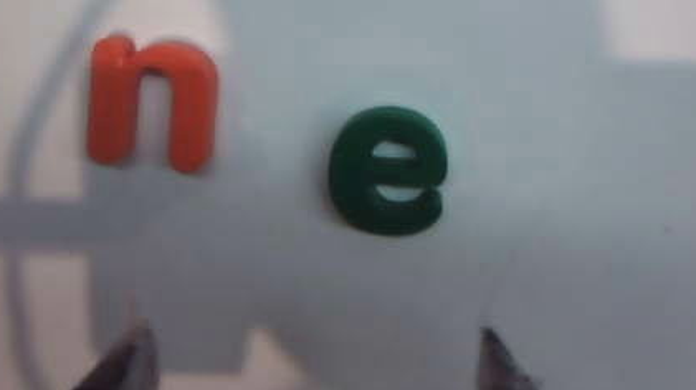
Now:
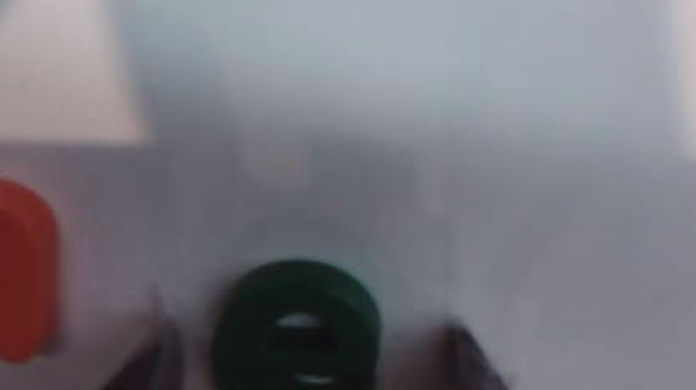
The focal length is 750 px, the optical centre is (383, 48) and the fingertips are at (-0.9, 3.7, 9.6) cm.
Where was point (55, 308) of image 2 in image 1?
[214, 138]
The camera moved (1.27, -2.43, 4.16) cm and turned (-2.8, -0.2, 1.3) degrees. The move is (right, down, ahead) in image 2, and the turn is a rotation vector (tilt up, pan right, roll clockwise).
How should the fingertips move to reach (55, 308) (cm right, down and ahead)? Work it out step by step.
In image 1: (214, 138)
Lens distortion: small
Corrected for the turn = (214, 138) rotated by (2.8, 0.2, -1.3) degrees = (219, 105)
Parallax in y = 105 − 308 = -203 px
Pixels from centre = 105 − 48 = 57 px
Depth = (focal length × move down − pixels from centre × move ahead) / parallax = (750 × (-2.43) − 57 × 4.16) / (-203) = (-1822.5 − 237.12) / (-203) = -2059.62 / (-203) = 10.1 cm
Right of the camera = (x − centre x) × depth / focal length = (55 − 383) × 10.1 / 750 = -4.4 cm
Down from the camera = (y − centre y) × depth / focal length = (308 − 48) × 10.1 / 750 = 3.5 cm
From the fingertips = (right, down, depth) − fingertips = (-4.4, 3.5, 10.1) − (-0.9, 3.7, 9.6) = (-3.5, -0.2, 0.5) cm
Is that point where the fingertips would close? maybe
